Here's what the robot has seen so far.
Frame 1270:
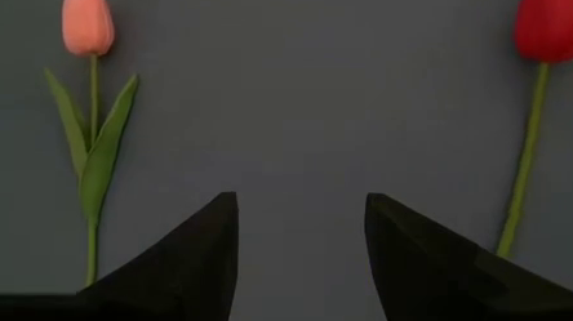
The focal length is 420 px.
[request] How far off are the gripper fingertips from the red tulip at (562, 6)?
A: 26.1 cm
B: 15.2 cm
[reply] B
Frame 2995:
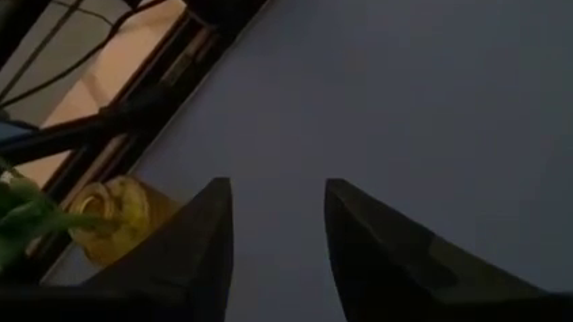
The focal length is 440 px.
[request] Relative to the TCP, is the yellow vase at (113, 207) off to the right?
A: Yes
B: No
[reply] B
